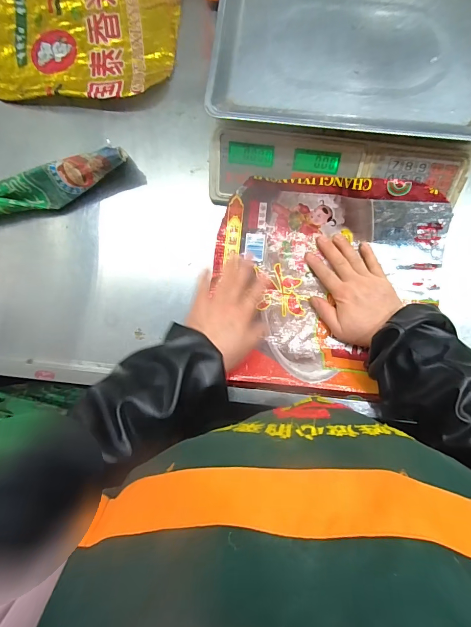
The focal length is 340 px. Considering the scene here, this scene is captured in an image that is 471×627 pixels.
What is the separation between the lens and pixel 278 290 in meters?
0.475

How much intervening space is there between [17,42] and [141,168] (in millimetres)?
286

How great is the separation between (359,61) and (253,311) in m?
0.332

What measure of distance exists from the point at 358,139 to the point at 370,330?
0.772 ft

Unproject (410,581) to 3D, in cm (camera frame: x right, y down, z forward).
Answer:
(7.8, 11.8, 15.9)

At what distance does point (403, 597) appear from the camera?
6.12 inches

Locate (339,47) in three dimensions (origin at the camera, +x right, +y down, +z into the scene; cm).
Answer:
(12.8, -32.7, 39.1)

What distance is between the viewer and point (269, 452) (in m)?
0.237

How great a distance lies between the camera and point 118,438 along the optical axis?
322 mm

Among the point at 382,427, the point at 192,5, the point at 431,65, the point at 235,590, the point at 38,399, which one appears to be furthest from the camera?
the point at 38,399

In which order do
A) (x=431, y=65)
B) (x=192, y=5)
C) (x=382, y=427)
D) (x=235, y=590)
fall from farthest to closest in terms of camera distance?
(x=192, y=5)
(x=431, y=65)
(x=382, y=427)
(x=235, y=590)

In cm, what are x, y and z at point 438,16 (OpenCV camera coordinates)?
(24.7, -36.2, 37.8)

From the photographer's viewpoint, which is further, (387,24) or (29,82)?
(29,82)

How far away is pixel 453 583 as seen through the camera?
0.156m

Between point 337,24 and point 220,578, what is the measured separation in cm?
54.8

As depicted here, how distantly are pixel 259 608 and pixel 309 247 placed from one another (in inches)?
15.58

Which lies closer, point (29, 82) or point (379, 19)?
point (379, 19)

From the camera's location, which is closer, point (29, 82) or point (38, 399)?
point (29, 82)

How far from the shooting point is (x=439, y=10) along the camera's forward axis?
14.89 inches

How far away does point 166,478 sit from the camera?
0.221m

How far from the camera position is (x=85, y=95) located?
0.494 meters

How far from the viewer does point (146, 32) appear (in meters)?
0.514

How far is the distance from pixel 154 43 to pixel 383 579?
67.3 cm
